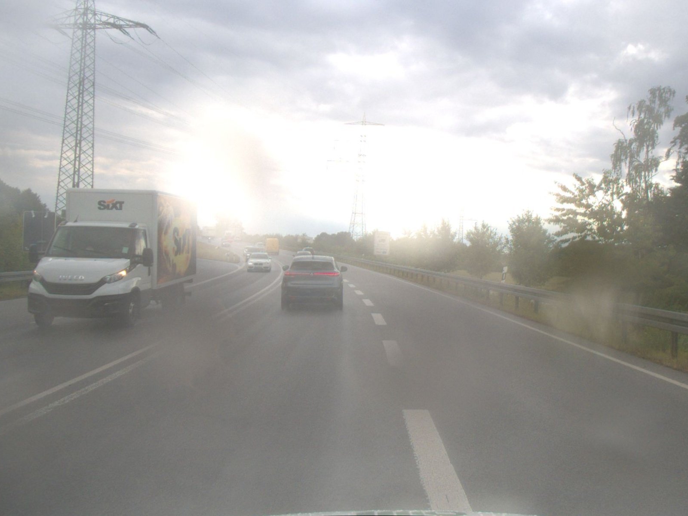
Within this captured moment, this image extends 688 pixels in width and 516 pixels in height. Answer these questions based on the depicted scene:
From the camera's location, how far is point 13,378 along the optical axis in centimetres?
878

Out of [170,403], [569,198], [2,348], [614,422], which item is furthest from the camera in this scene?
[569,198]

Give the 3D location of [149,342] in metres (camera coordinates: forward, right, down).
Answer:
(12.46, -3.43, 1.41)

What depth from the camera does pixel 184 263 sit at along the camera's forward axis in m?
19.1

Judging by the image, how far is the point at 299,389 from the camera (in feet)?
26.6

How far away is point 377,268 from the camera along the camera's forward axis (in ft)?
202

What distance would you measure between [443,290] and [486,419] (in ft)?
80.7

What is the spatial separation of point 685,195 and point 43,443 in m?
55.4

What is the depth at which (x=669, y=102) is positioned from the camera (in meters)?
55.5

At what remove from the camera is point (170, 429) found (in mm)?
6260

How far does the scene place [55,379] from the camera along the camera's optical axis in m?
8.78

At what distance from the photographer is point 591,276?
90.0 ft

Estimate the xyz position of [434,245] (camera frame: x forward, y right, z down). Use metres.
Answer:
(59.52, 7.79, -1.01)

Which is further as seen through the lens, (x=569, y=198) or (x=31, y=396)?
(x=569, y=198)

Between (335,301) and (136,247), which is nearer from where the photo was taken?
(136,247)

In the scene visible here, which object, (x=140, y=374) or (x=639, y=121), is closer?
(x=140, y=374)

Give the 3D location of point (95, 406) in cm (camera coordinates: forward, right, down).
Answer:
(714, -251, 143)

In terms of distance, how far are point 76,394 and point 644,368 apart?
7.47m

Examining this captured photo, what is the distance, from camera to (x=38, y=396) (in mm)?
7638

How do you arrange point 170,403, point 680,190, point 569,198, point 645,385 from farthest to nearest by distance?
point 680,190 > point 569,198 > point 645,385 > point 170,403

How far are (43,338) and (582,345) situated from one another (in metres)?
9.77

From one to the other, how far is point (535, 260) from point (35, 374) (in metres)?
32.3

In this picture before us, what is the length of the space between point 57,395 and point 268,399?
7.46 feet
